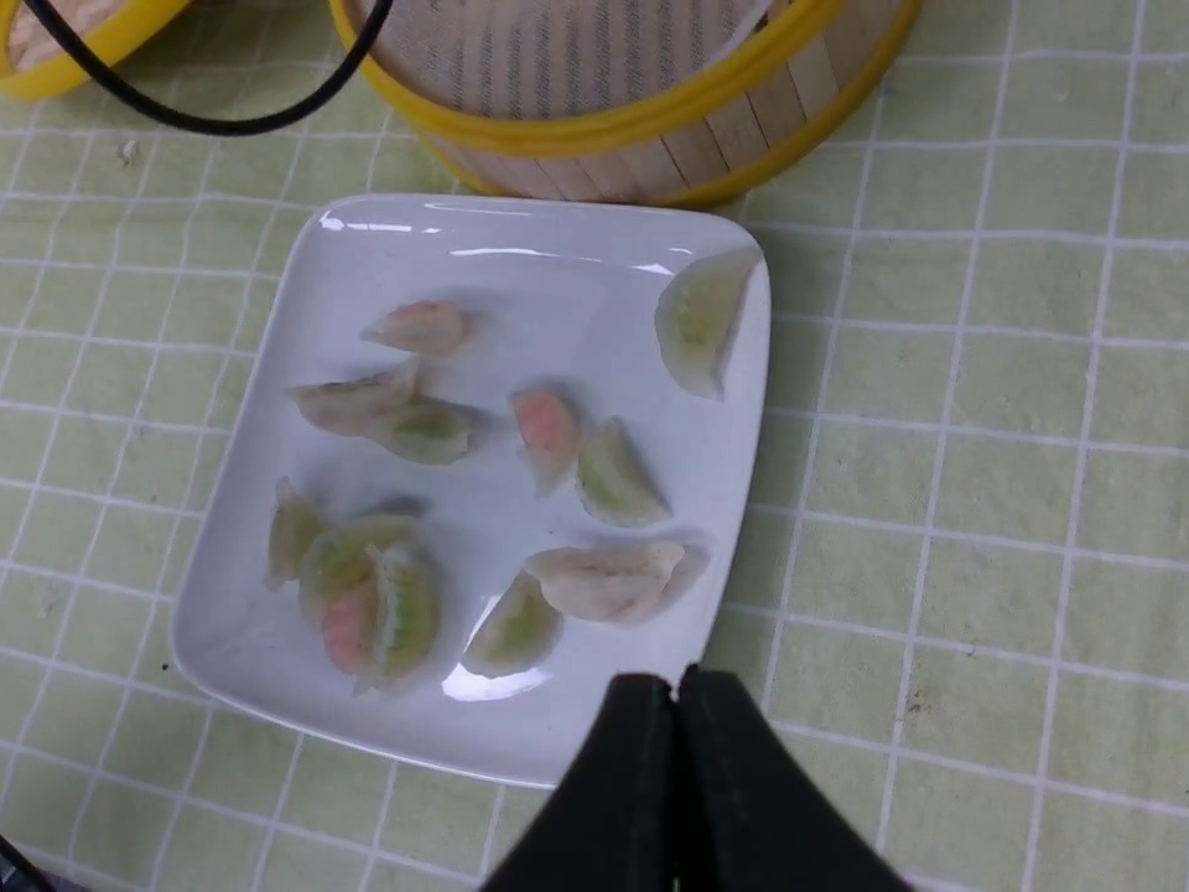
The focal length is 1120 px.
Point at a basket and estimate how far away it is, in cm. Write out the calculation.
Location: (686, 146)
Edges: (416, 132), (868, 92)
Size in the image = √((868 − 416)² + (132 − 92)²) = 454 px
Real size ≈ 18.8 cm
Distance from the camera = focal length × real size / size in the image = 1120 × 18.8 / 454 = 46.4 cm
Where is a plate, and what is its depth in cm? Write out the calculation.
Location: (554, 270)
Edges: (405, 759), (559, 203)
Size in the image = √((559 − 405)² + (759 − 203)²) = 577 px
Real size ≈ 23.7 cm
Distance from the camera = focal length × real size / size in the image = 1120 × 23.7 / 577 = 46.0 cm
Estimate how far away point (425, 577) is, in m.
0.460
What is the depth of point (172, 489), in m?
0.529
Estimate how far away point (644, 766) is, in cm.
9.3
